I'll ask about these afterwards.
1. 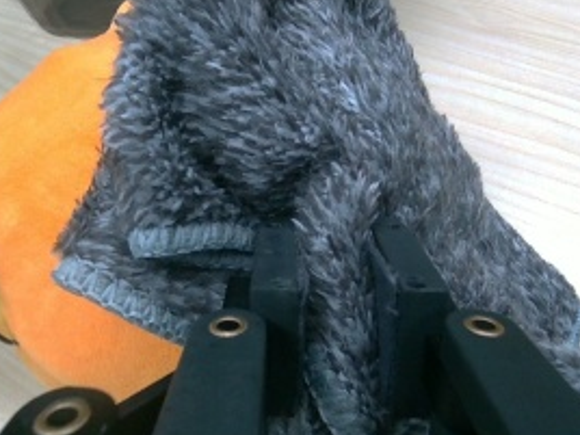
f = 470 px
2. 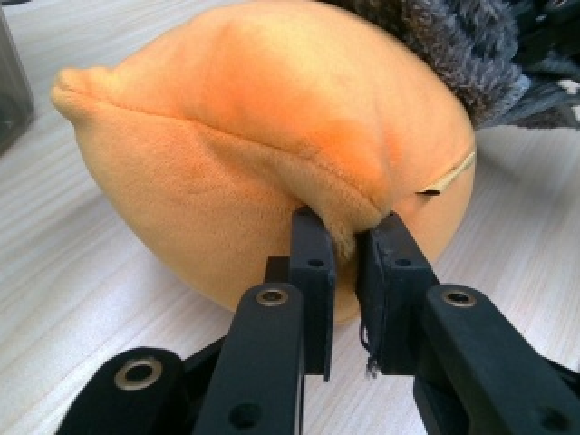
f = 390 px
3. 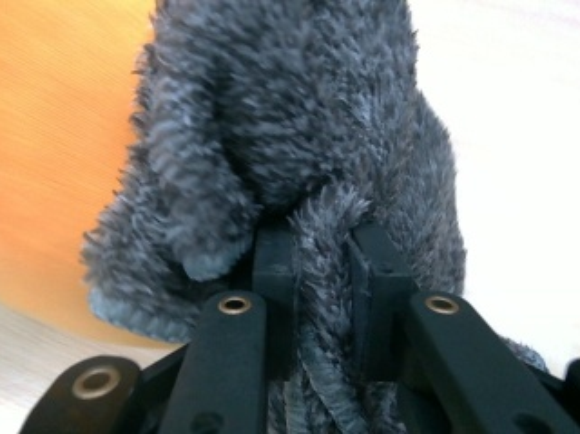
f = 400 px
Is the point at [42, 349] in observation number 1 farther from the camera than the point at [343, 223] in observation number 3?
yes

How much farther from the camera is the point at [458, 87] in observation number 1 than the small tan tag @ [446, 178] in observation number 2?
0.129 m

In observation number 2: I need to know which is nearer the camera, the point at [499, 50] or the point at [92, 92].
the point at [92, 92]

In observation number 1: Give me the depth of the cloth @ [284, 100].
approx. 0.093 m

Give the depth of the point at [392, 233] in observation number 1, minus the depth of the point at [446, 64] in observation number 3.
-0.152 m

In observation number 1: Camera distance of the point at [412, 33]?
approx. 0.276 m

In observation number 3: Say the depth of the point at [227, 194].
approx. 0.081 m

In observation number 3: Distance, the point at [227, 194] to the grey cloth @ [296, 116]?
approx. 0.022 m

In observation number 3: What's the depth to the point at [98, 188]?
approx. 0.091 m

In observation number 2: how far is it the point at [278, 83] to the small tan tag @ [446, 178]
approx. 0.060 m

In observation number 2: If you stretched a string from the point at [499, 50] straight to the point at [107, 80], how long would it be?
approx. 0.132 m

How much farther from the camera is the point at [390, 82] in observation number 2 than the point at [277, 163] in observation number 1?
0.034 m

